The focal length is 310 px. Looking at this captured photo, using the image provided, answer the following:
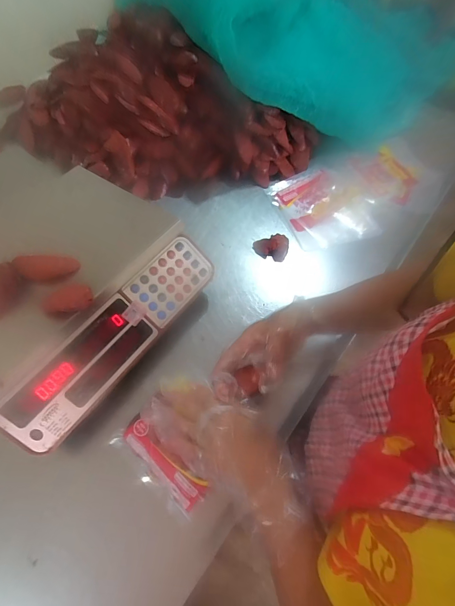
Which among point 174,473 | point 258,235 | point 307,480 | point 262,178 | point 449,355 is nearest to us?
point 449,355

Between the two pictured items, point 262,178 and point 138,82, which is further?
point 262,178

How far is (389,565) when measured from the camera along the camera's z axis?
0.592 feet

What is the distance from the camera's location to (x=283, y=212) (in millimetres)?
646

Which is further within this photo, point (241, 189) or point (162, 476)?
point (241, 189)

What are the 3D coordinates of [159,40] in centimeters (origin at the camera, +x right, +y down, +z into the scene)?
(-12.3, -47.8, 56.4)

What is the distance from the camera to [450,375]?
222 mm

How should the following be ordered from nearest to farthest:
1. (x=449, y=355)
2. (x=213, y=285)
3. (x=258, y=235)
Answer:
(x=449, y=355) → (x=213, y=285) → (x=258, y=235)

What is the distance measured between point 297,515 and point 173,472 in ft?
0.540

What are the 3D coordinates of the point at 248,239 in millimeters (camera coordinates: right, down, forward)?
(43, -128, 621)

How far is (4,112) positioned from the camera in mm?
883

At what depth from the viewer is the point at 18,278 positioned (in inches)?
16.15

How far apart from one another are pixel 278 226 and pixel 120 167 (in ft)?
1.126

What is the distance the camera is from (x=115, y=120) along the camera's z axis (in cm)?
60.7

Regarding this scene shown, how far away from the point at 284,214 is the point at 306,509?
0.518 metres

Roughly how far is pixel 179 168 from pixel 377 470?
627 mm

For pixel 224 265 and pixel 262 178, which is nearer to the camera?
pixel 224 265

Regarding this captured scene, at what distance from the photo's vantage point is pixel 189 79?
0.586 m

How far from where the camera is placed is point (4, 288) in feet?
1.330

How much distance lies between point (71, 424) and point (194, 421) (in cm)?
16.0

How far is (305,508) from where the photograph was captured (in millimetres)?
295

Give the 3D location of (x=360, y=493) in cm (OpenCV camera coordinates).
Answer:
(9.7, 13.8, 22.5)

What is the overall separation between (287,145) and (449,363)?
626 millimetres
